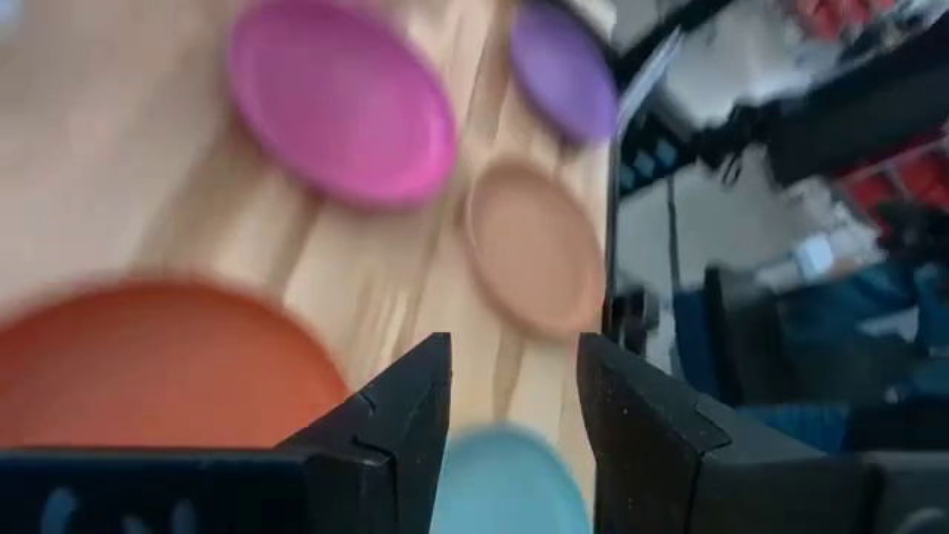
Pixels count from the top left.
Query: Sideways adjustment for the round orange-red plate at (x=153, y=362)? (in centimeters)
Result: left 18.7 centimeters
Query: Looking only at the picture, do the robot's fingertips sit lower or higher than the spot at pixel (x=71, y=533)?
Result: higher
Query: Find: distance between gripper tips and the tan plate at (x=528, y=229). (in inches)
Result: 15.8 inches
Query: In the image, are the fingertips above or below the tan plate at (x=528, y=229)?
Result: below
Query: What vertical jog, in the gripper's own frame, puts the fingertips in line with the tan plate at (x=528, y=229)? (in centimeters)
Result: down 7.5 centimeters
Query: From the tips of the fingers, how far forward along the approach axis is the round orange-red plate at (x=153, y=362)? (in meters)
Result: 0.129 meters
